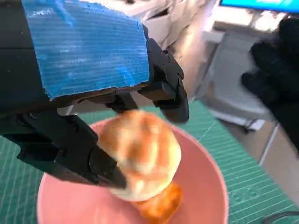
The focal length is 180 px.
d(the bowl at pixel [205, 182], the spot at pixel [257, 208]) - 126 millimetres
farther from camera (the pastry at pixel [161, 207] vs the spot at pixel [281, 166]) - The spot at pixel [281, 166]
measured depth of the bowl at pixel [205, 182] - 239 millimetres
